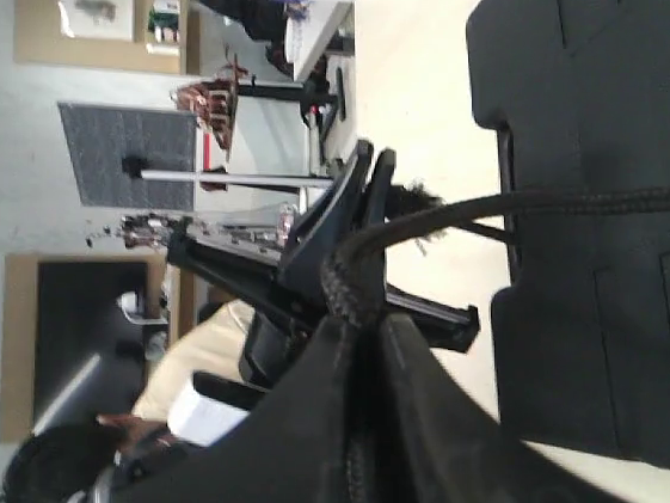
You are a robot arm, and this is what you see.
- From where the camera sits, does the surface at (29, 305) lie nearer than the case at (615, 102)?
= no
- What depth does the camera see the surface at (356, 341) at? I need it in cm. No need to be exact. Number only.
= 11
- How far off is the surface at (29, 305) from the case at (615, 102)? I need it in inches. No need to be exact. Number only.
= 188
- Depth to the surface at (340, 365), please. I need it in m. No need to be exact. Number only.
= 0.09
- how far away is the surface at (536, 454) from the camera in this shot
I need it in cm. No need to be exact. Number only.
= 7
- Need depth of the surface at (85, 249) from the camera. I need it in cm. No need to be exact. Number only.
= 451
